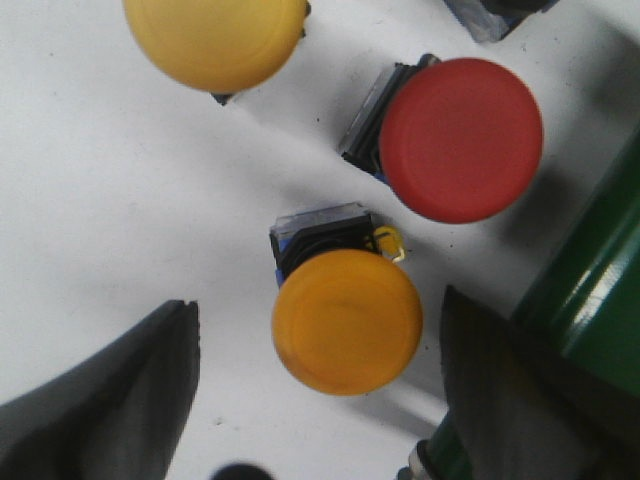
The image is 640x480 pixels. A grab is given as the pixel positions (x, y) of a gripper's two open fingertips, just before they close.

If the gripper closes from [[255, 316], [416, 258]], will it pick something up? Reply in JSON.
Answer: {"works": true}

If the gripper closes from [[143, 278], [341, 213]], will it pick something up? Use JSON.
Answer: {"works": false, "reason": "finger_hits_object"}

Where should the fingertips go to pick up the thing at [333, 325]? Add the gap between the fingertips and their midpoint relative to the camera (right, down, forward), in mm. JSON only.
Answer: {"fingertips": [[240, 318], [431, 256]], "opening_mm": 62, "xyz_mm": [5, 21, 150]}

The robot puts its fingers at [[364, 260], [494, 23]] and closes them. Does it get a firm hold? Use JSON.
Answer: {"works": false, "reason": "blocked"}

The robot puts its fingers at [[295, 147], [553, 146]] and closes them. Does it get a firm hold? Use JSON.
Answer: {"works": true}

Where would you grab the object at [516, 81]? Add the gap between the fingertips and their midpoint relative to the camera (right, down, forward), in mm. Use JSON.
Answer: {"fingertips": [[449, 241], [455, 18]], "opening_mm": 64, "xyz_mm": [38, -24, 143]}

